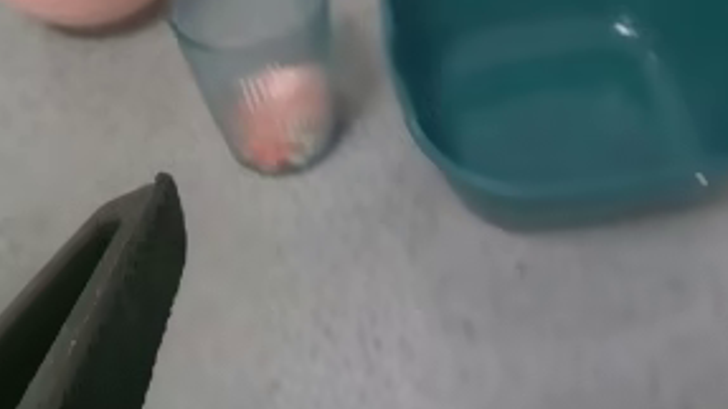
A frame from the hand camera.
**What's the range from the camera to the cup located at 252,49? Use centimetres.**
Maybe 42 centimetres.

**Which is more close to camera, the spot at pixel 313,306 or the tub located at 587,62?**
I'd say the spot at pixel 313,306.

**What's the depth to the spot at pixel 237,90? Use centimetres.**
It's about 45 centimetres away.

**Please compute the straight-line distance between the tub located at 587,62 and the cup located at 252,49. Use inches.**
It's about 9 inches.

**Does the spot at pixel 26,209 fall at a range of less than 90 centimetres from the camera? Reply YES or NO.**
YES

